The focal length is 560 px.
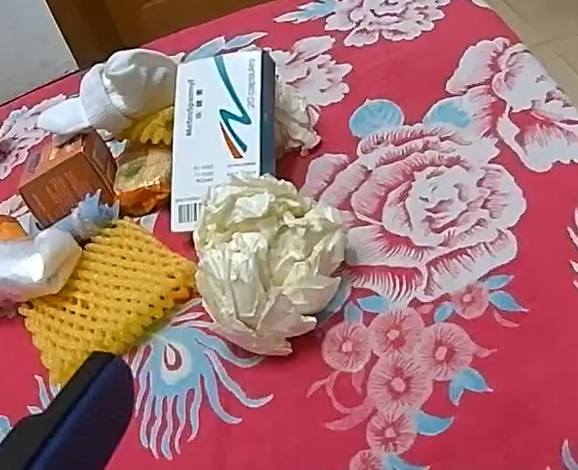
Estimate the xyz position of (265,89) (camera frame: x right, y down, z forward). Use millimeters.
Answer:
(-12, -70, 263)

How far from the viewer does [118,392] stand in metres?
0.110

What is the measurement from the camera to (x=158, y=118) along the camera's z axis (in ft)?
0.983

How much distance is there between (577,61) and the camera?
3.906 ft

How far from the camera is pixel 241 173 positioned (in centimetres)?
25.7

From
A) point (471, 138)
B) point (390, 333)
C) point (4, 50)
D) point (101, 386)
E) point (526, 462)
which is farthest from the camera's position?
point (4, 50)

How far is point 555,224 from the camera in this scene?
21.6 cm

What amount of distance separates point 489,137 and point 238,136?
0.126 metres

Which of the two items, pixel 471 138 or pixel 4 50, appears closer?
pixel 471 138

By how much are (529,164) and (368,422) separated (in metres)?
0.145

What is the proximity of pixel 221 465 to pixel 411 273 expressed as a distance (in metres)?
0.108

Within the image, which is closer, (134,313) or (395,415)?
(395,415)

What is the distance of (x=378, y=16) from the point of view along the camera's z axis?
404mm

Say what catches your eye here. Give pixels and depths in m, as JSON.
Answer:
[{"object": "crumpled paper ball", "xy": [269, 262], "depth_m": 0.212}]

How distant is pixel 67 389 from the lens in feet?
0.323

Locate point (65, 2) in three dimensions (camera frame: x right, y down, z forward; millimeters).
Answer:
(-751, -736, 1596)

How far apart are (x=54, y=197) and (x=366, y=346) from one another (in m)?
0.198

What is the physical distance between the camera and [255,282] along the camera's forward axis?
198 millimetres
